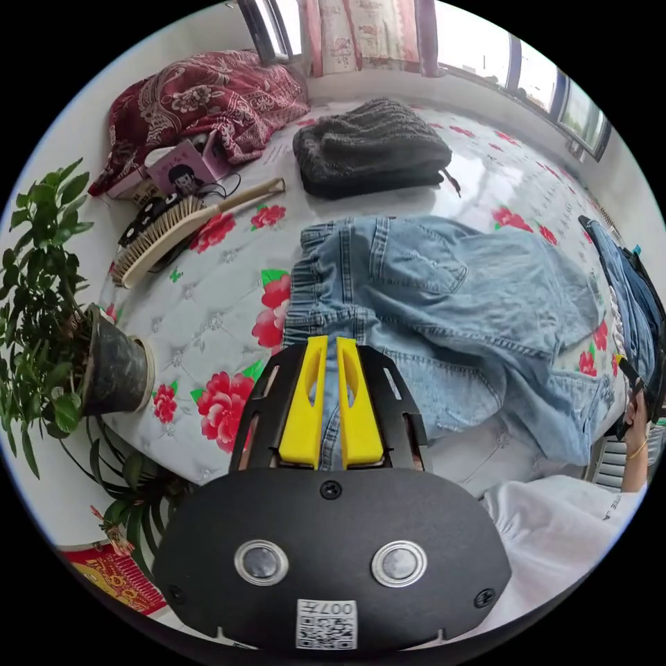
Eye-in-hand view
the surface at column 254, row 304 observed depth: 0.319 meters
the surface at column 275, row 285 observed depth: 0.324 meters
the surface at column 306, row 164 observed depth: 0.321 meters
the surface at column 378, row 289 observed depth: 0.272 meters
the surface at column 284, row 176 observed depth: 0.424 meters
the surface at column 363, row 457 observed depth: 0.060 meters
